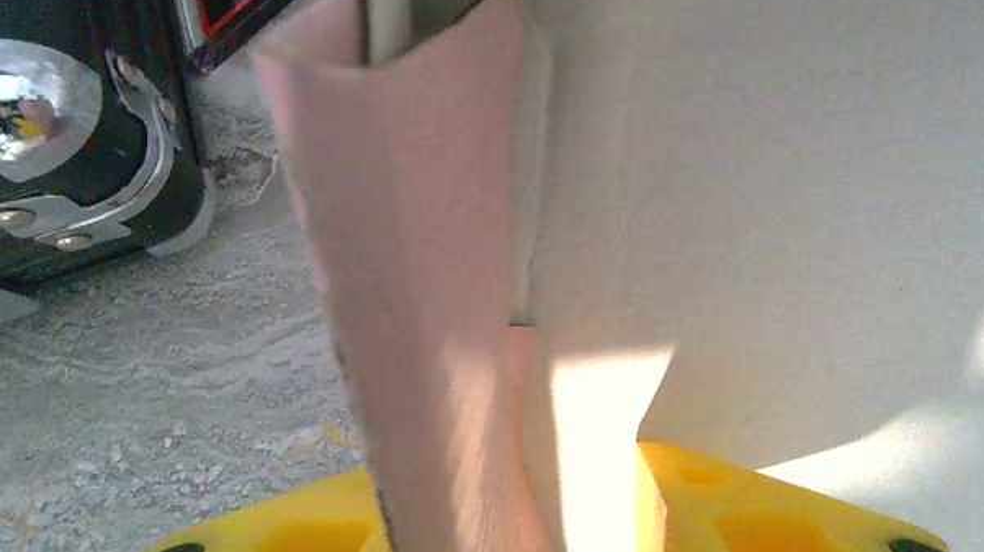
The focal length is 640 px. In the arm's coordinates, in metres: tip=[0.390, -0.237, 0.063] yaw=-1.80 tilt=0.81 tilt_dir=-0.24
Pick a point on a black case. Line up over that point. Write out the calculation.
Black case: pixel (118, 188)
Spot straight below the gripper: (539, 480)
Offset right in the picture ≈ -0.075 m
Offset up in the picture ≈ 0.048 m
Picture right, in the arm's axes = (cos(yaw), sin(yaw)) = (cos(-1.80), sin(-1.80)) = (-0.227, -0.974)
Picture up, in the arm's axes = (-sin(yaw), cos(yaw)) = (0.974, -0.227)
Move = offset right × picture right + offset up × picture up = -0.075 × (-0.227, -0.974) + 0.048 × (0.974, -0.227) = (0.064, 0.062) m
Goal = tip + move = (0.390, -0.237) + (0.064, 0.062) = (0.454, -0.175) m
Length of the move = √(0.064² + 0.062²) = 0.089 m
Lined up before the move (within 0.02 m)? 0.089 ≥ 0.02, so no
